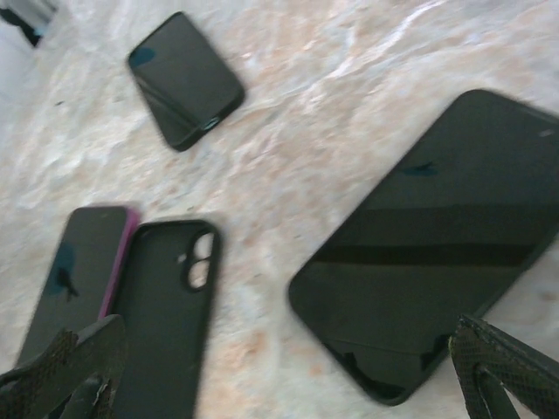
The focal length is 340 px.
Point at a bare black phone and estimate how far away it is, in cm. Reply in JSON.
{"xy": [428, 244], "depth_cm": 15.6}
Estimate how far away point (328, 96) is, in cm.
22.4
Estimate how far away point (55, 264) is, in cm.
25.3
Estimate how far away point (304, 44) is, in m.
0.253
